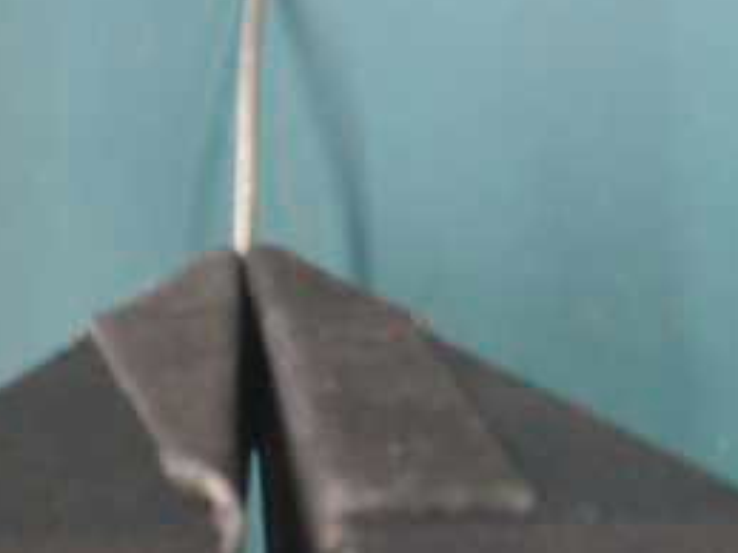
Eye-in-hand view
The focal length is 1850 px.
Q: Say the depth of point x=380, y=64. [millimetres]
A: It's roughly 201mm from the lens.
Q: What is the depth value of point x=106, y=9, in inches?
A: 7.9in from the camera.
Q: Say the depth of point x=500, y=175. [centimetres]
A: The camera is 19.9cm from point x=500, y=175.
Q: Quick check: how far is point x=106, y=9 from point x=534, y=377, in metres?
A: Best guess: 0.060m.
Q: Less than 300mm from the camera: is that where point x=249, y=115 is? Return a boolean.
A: true
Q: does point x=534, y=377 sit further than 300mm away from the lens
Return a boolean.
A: false
